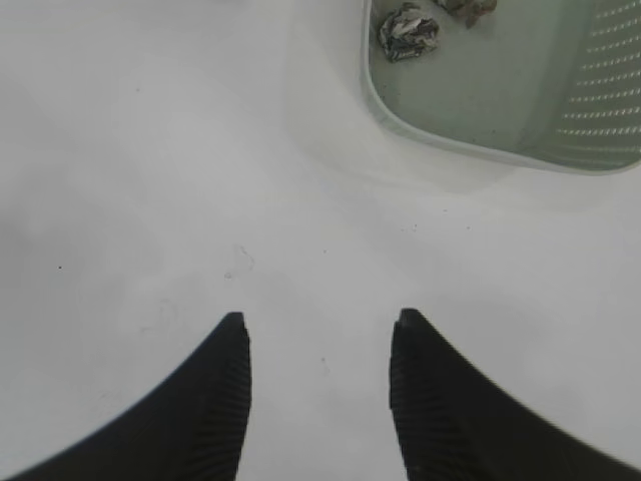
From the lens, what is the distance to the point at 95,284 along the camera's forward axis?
0.316 m

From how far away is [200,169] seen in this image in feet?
1.029

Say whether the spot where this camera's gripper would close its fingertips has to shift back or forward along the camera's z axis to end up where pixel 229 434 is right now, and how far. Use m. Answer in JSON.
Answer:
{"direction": "back", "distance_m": 0.024}

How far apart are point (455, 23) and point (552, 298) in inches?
7.38

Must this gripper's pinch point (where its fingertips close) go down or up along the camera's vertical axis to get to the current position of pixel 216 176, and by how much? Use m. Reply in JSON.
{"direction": "up", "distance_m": 0.054}

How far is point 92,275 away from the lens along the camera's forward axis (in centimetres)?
31.5

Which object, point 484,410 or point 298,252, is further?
point 298,252

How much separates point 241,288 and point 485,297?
0.159 m

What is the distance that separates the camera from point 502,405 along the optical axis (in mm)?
77

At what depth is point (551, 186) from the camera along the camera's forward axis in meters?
0.321

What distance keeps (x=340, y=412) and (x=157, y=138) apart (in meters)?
0.213

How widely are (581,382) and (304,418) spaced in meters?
0.185

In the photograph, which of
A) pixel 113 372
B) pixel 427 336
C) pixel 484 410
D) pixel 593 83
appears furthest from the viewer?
pixel 113 372

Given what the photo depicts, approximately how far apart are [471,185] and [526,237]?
0.164 feet

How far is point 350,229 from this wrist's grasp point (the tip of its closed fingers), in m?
0.199

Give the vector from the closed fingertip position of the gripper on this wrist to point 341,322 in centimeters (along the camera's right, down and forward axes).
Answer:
(1.3, 4.1, 20.1)

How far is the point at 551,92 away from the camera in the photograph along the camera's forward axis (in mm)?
315

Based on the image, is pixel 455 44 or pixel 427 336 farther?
pixel 455 44

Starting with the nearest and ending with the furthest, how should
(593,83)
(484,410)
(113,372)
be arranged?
1. (484,410)
2. (593,83)
3. (113,372)

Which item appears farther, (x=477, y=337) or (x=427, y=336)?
(x=477, y=337)

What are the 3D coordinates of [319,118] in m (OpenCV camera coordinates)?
(-0.002, -0.066, 0.314)

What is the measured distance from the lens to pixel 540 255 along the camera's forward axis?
323 mm

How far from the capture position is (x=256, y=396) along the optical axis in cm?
32.3

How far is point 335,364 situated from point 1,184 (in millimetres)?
240

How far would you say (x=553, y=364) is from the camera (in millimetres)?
327

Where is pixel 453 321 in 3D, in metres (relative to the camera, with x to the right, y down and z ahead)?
(0.086, 0.066, 0.324)

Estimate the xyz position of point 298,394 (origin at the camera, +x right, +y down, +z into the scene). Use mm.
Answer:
(-15, 114, 324)
